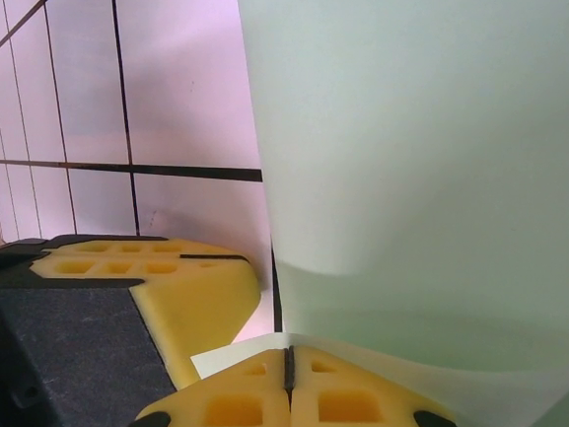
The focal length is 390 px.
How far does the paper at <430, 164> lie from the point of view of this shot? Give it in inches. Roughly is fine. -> 3 inches
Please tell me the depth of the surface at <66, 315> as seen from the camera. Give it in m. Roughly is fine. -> 0.09 metres
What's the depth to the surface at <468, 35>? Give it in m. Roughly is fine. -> 0.07 metres
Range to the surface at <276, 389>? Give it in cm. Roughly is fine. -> 7 centimetres
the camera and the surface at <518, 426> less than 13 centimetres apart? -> yes
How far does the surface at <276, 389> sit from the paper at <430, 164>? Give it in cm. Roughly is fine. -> 6 centimetres
